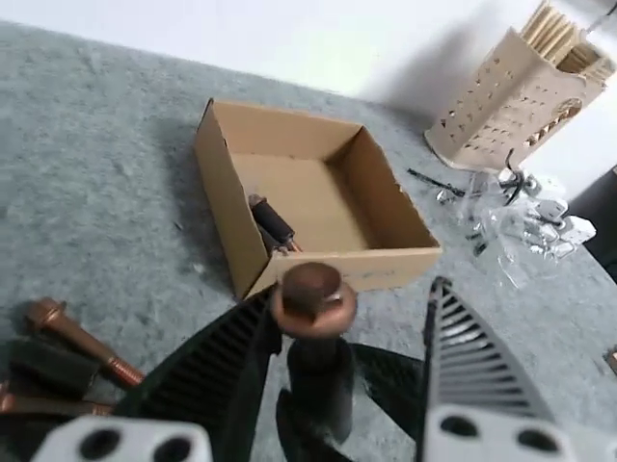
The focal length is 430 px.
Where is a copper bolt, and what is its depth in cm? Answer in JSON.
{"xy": [45, 313], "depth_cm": 20.7}
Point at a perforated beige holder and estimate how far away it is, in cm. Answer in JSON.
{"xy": [522, 98], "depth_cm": 49.4}
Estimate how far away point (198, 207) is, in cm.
31.4
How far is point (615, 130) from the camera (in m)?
0.913
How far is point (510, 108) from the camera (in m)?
0.502
